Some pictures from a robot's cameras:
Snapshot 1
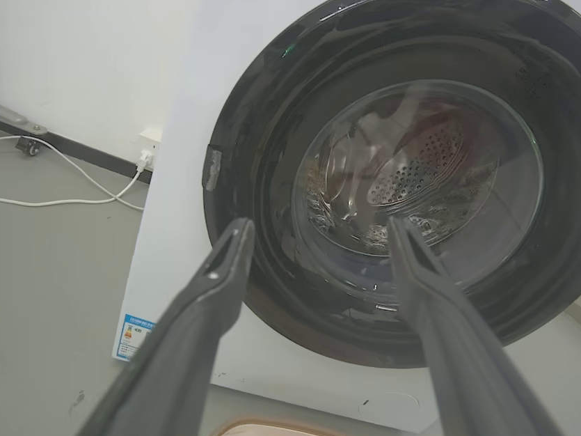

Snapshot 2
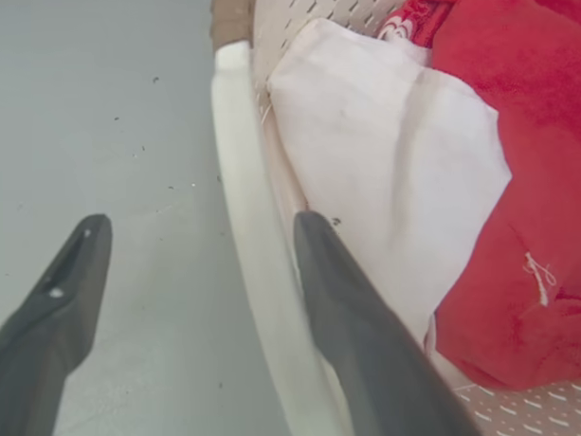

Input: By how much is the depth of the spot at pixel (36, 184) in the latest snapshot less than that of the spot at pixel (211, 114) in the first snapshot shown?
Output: 11.5 centimeters.
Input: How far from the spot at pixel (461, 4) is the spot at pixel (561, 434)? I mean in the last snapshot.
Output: 20.2 centimeters.
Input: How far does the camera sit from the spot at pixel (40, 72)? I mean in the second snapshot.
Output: 27.1 centimeters.
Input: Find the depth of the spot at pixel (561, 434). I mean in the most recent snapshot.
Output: 21.8 centimeters.
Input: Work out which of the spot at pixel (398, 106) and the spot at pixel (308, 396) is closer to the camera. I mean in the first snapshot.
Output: The spot at pixel (398, 106).
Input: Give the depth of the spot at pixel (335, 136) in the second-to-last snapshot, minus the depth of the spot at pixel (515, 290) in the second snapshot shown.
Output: 18.3 centimeters.
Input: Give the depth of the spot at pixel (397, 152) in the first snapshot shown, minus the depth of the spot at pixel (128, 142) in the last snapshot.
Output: 15.8 centimeters.
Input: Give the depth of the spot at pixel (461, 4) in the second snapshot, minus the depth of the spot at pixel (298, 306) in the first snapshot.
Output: -24.2 centimeters.
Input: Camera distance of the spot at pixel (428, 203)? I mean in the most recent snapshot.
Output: 22.7 centimeters.
